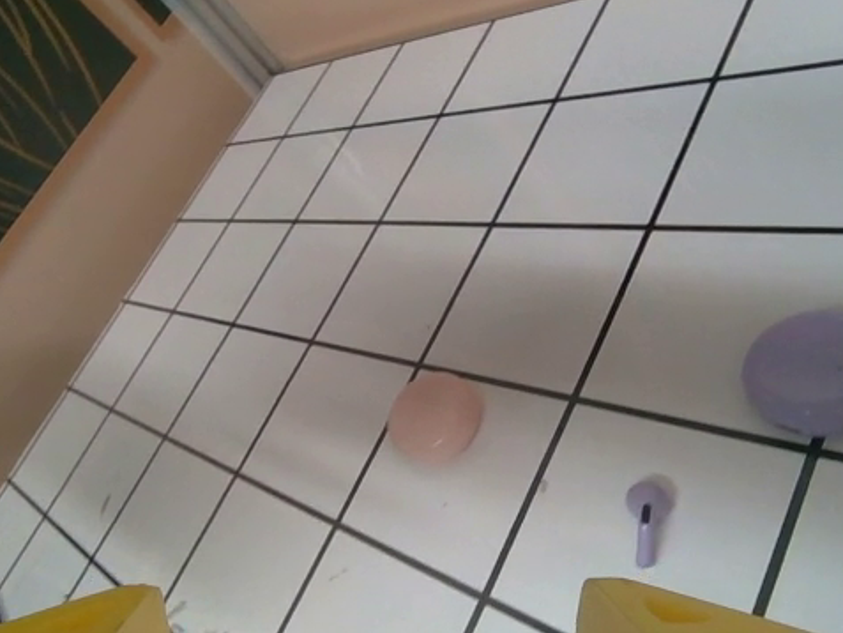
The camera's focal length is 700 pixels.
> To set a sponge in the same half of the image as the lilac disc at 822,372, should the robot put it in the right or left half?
right
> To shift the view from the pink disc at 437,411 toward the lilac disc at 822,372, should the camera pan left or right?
right
